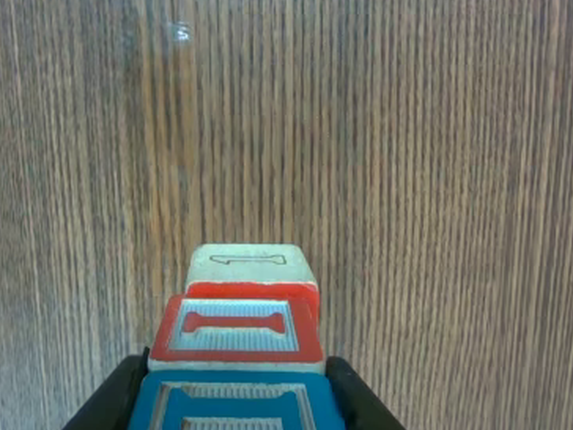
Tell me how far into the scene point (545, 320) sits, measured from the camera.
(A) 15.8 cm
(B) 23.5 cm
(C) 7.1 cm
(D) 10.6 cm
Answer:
A
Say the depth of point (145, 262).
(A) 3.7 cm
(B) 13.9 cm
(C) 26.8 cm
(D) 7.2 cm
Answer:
B
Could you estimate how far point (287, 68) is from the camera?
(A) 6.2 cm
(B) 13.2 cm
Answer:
B
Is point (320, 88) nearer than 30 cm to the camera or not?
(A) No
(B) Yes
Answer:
B
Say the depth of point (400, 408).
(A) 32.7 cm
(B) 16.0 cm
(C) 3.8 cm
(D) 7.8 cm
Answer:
B
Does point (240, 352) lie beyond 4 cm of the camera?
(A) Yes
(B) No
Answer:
A
